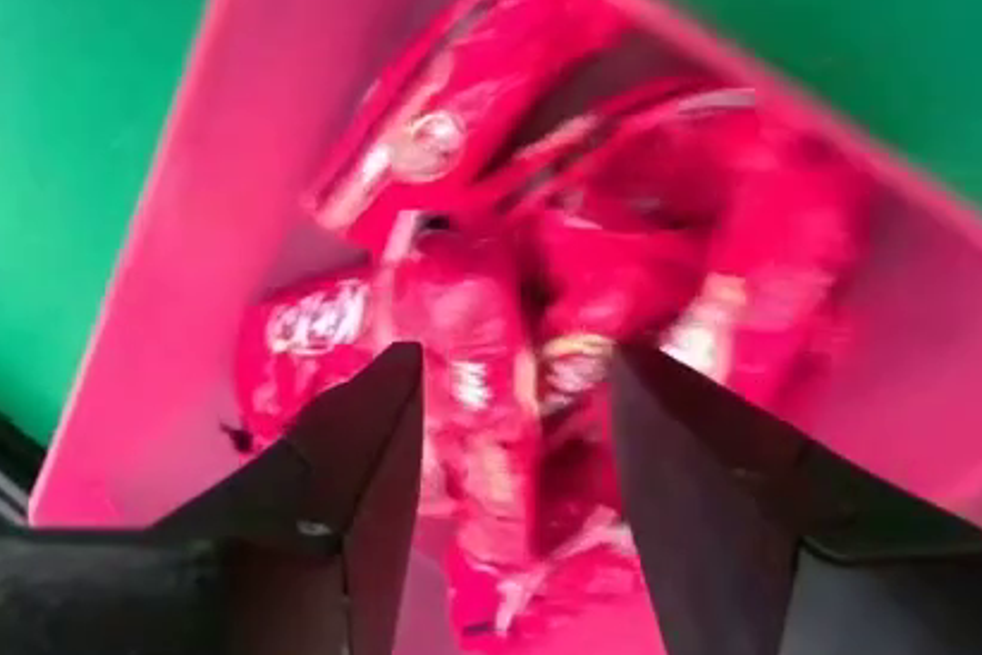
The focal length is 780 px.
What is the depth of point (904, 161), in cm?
15.0
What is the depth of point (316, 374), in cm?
18.8
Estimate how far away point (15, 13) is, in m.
0.217
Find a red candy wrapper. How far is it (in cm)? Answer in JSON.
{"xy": [450, 96], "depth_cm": 15.5}
